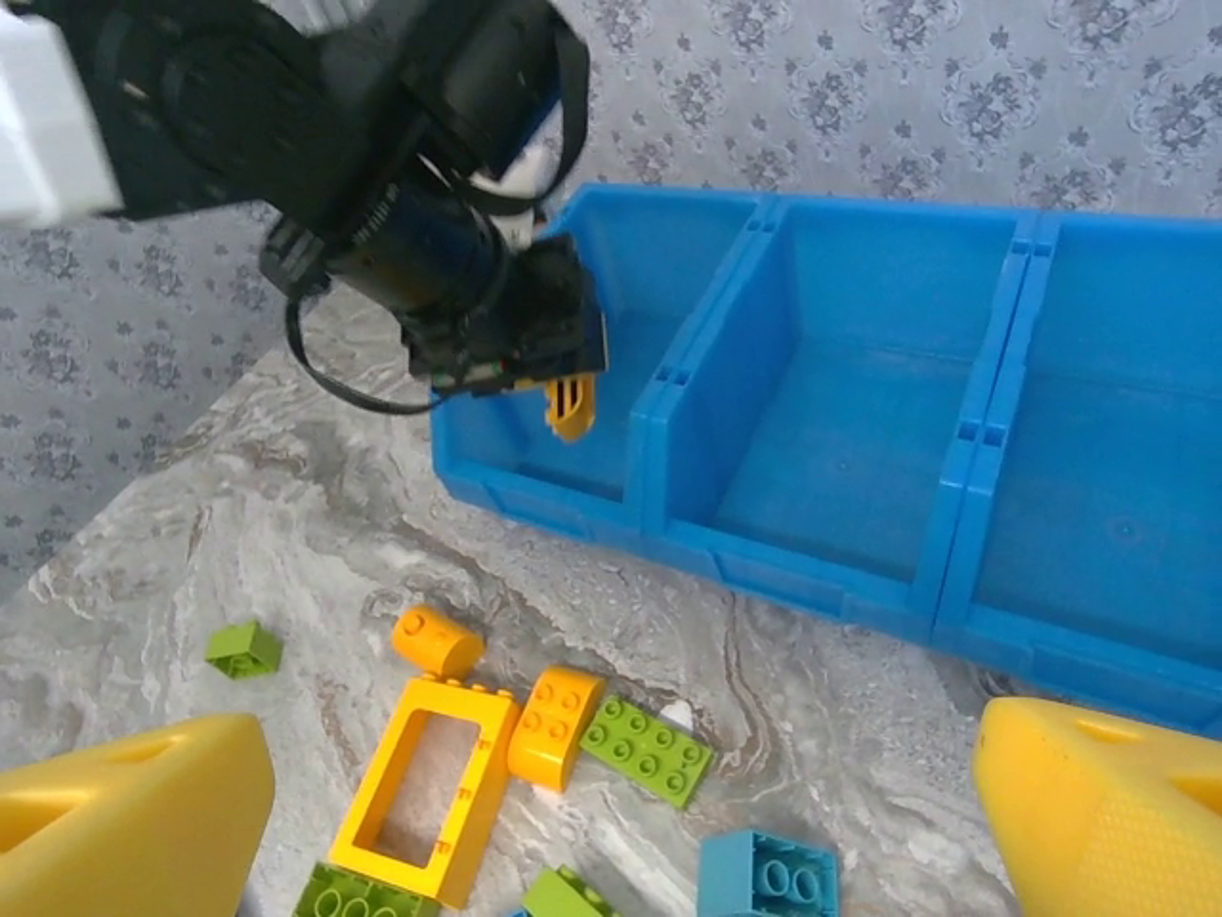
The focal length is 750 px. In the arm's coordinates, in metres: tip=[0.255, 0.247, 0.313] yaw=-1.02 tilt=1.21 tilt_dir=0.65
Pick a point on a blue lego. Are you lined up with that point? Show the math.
Blue lego: at (757, 874)
Where the gripper would land if it went straight down: below the picture
Gap right in the picture ≈ -0.006 m
Gap up in the picture ≈ 0.047 m
Picture right, in the arm's axes = (cos(yaw), sin(yaw)) = (cos(-1.02), sin(-1.02)) = (0.523, -0.852)
Picture up, in the arm's axes = (-sin(yaw), cos(yaw)) = (0.852, 0.523)
Move = gap right × picture right + gap up × picture up = -0.006 × (0.523, -0.852) + 0.047 × (0.852, 0.523) = (0.037, 0.030) m
Target = tip + move = (0.255, 0.247) + (0.037, 0.030) = (0.292, 0.277) m
Distance to move = √(0.037² + 0.030²) = 0.048 m
Lined up (within 0.02 m)? 0.048 ≥ 0.02, so no
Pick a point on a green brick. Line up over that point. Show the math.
Green brick: at (652, 753)
Where the gripper would land if it went straight down: below the picture
Gap right in the picture ≈ -0.053 m
Gap up in the picture ≈ 0.111 m
Picture right, in the arm's axes = (cos(yaw), sin(yaw)) = (cos(-1.02), sin(-1.02)) = (0.523, -0.852)
Picture up, in the arm's axes = (-sin(yaw), cos(yaw)) = (0.852, 0.523)
Move = gap right × picture right + gap up × picture up = -0.053 × (0.523, -0.852) + 0.111 × (0.852, 0.523) = (0.067, 0.103) m
Target = tip + move = (0.255, 0.247) + (0.067, 0.103) = (0.322, 0.350) m
Distance to move = √(0.067² + 0.103²) = 0.123 m
Lined up before the move (within 0.02 m)? 0.123 ≥ 0.02, so no
